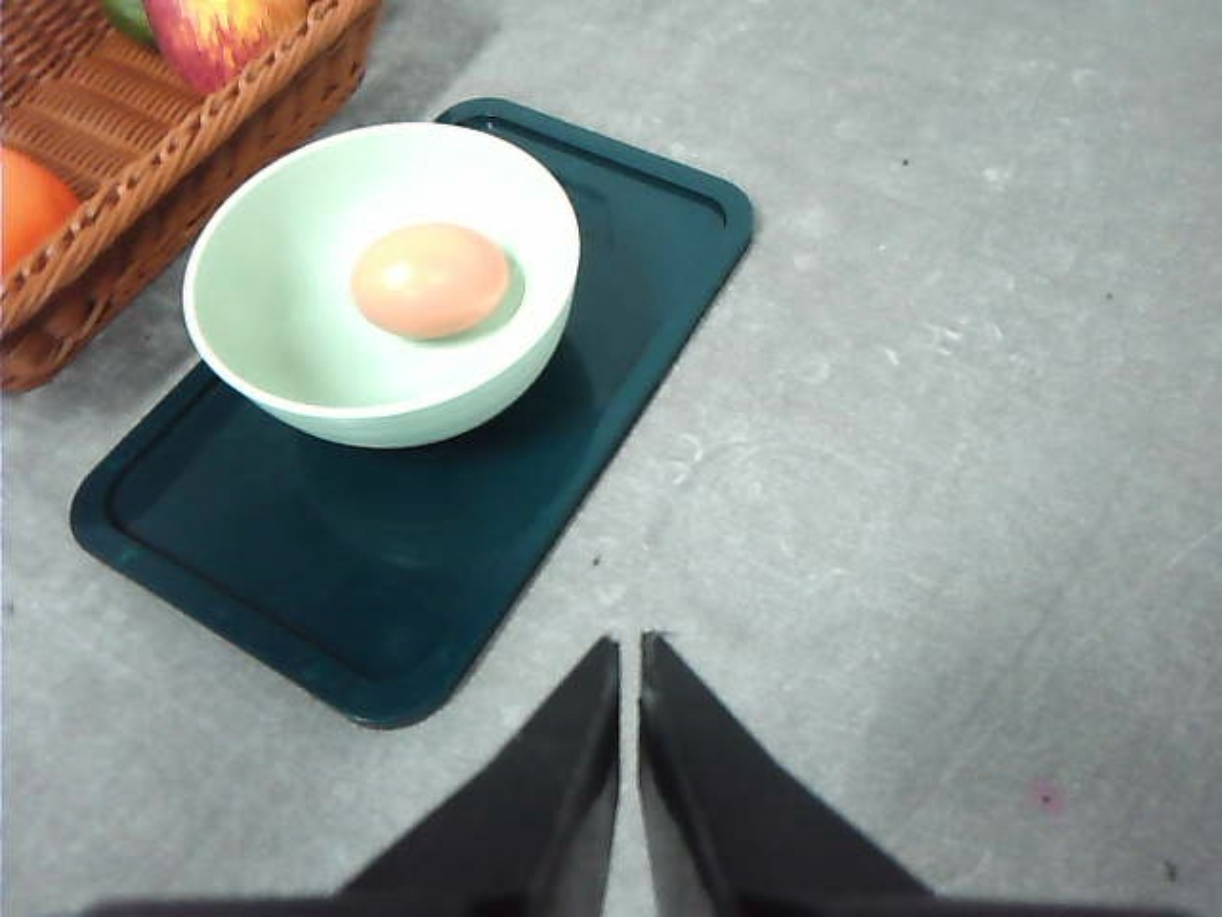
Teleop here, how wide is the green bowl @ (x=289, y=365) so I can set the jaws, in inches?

5.4in.

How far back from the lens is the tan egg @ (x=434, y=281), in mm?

317mm.

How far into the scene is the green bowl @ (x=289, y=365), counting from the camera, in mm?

323mm.

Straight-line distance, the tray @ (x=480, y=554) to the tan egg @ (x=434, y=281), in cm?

10.1cm.

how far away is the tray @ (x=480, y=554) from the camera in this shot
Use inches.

12.0in.

